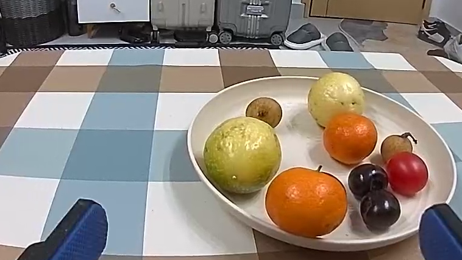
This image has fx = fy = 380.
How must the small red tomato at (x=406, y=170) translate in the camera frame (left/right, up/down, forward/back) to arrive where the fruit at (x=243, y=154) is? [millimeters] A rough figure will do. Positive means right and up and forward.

(-126, +20, -30)

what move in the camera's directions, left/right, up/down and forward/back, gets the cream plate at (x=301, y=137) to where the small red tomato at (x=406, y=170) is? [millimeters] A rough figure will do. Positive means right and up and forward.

(+77, -20, -73)

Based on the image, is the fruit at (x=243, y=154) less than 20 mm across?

No.

